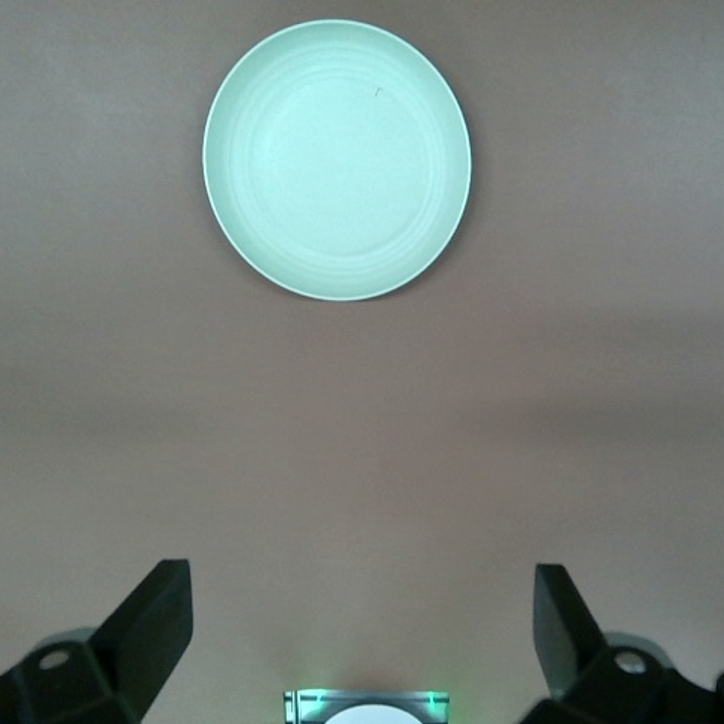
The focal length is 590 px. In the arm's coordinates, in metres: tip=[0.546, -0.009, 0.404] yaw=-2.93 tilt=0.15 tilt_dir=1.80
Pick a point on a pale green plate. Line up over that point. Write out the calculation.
Pale green plate: at (337, 150)
Where the gripper would land: (388, 315)
Gap right in the image ≈ -0.041 m
Gap up in the image ≈ 0.147 m
Image right, in the arm's axes = (cos(yaw), sin(yaw)) = (cos(-2.93), sin(-2.93)) = (-0.978, -0.210)
Image up, in the arm's axes = (-sin(yaw), cos(yaw)) = (0.210, -0.978)
Move = gap right * image right + gap up * image up = -0.041 * (-0.978, -0.210) + 0.147 * (0.210, -0.978) = (0.071, -0.135) m
New position = tip + move = (0.546, -0.009) + (0.071, -0.135) = (0.617, -0.144) m
Length of the move = sqrt(0.071^2 + (-0.135)^2) = 0.153 m
Lined up already (within 0.02 m)? 0.153 >= 0.02, so no
